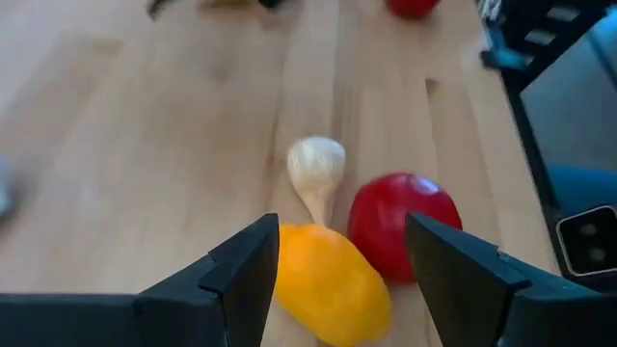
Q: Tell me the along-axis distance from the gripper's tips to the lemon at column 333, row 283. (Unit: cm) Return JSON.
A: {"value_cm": 3.1}
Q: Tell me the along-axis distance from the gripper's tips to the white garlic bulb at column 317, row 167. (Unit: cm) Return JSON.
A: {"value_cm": 9.5}
